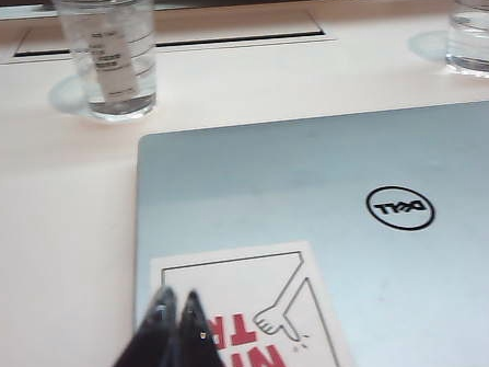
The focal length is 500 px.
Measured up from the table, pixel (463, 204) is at 0.8 inches.
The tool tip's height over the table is 5.9 inches.
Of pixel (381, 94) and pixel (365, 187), pixel (365, 187) is higher.
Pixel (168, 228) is 0.8 inches above the table.
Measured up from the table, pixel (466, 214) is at 0.8 inches.
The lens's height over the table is 9.1 inches.
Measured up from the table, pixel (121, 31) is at 3.4 inches.
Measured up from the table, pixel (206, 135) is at 0.8 inches.
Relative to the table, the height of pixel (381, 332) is 0.8 inches.
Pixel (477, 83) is 0.0 inches above the table.
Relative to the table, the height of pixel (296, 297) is 0.8 inches.
